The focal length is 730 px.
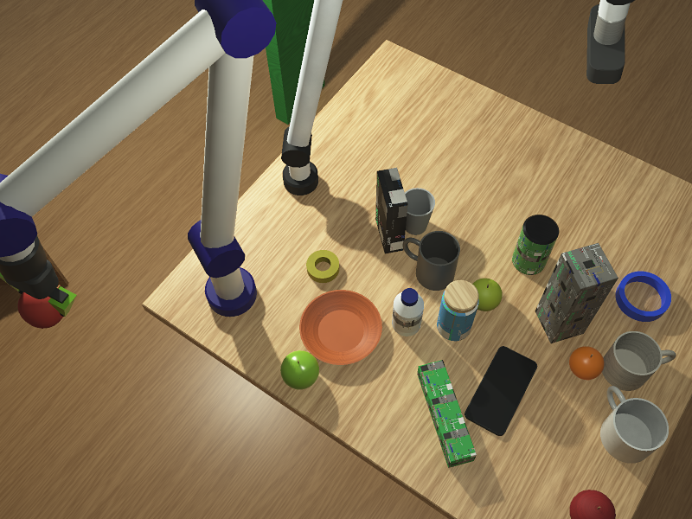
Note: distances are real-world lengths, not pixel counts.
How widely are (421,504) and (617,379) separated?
0.990 metres

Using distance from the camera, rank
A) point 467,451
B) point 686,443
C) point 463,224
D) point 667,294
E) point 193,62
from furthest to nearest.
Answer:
point 686,443 → point 463,224 → point 667,294 → point 467,451 → point 193,62

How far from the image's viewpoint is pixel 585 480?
1.237m

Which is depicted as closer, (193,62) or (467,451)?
(193,62)

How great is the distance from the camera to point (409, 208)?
58.34 inches

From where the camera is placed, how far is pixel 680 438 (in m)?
2.191

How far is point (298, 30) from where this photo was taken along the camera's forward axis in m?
2.549

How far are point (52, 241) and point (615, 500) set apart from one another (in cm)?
206.9

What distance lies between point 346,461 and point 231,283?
1.031 metres

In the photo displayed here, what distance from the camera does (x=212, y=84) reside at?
0.965 m

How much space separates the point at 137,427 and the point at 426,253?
1250mm

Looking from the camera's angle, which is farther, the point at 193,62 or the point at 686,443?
the point at 686,443

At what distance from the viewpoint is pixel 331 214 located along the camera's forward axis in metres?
1.518

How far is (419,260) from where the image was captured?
1379 mm

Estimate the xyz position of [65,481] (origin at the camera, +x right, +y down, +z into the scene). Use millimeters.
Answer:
(-827, 654, 2165)

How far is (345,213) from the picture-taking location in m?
1.519

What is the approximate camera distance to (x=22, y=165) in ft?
3.002

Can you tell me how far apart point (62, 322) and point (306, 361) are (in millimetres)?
1432

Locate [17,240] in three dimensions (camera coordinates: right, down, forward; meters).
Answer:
(-0.418, -0.025, 0.935)

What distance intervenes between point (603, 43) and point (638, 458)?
68.2 cm

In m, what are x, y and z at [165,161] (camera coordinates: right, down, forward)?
(-0.677, -0.369, 2.757)

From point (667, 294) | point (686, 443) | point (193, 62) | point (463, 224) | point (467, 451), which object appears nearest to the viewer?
point (193, 62)
